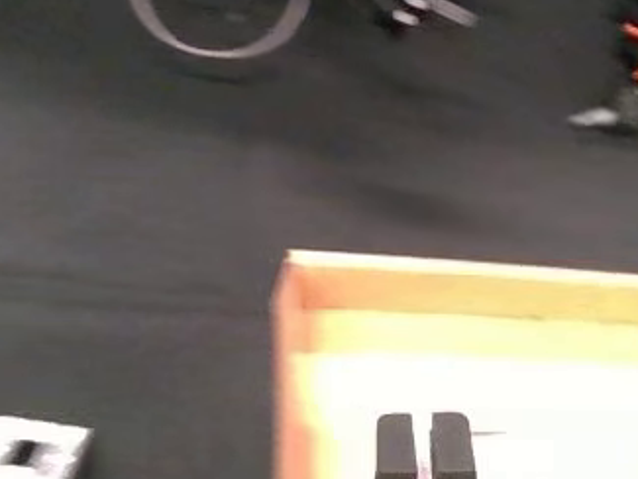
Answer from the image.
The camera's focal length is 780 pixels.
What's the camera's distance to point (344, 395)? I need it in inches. 13.3 inches
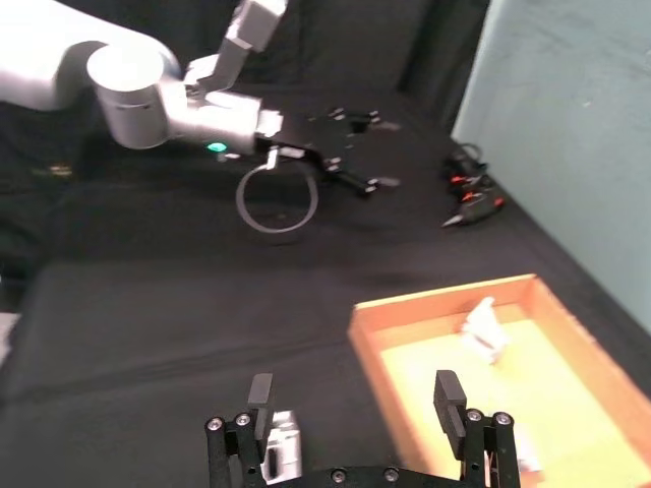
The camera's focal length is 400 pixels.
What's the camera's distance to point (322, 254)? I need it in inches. 17.5 inches
